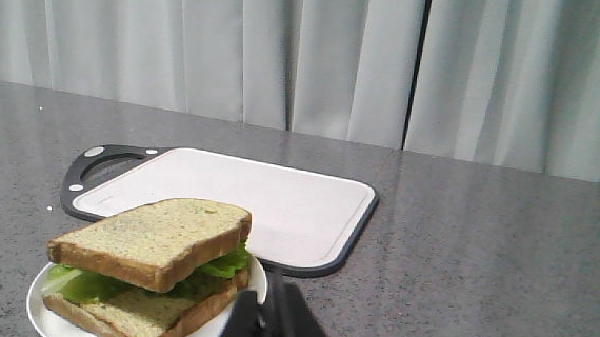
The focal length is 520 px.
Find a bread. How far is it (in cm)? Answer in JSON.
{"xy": [150, 245], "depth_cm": 37.5}
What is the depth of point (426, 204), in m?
0.635
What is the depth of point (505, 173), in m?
0.751
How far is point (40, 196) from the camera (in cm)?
60.2
